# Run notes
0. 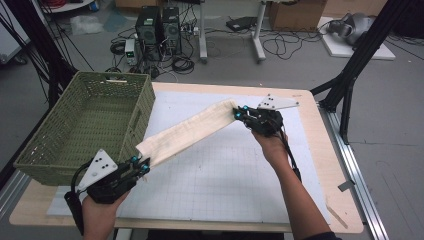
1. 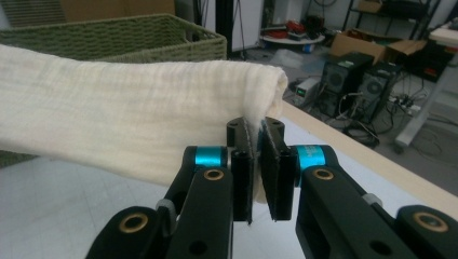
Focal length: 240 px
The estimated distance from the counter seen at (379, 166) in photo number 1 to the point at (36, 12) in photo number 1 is 3.0 m.
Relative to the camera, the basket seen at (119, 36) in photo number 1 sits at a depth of 0.5 m.
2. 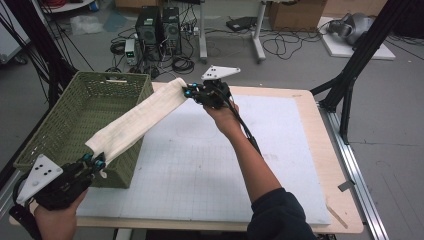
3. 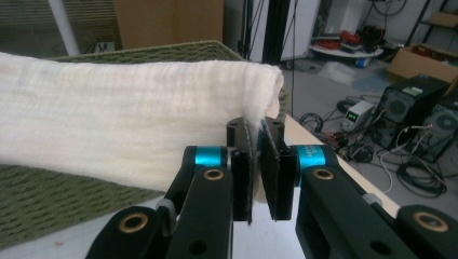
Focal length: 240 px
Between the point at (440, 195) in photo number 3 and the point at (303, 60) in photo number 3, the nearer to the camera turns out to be the point at (440, 195) in photo number 3.
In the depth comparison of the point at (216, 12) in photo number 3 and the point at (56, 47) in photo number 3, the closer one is the point at (216, 12) in photo number 3.
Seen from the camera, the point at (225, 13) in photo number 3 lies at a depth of 2.2 m.
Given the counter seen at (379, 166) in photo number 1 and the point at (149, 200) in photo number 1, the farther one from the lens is the counter seen at (379, 166) in photo number 1.
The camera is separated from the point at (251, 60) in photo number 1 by 2.5 m.
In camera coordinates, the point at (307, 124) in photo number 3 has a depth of 1.6 m.
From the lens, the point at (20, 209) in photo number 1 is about 0.3 m away.
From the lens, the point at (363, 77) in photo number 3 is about 2.3 m away.
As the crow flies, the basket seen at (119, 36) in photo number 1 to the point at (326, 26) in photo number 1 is 3.1 m.
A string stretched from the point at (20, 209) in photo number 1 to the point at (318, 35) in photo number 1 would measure 3.1 m.
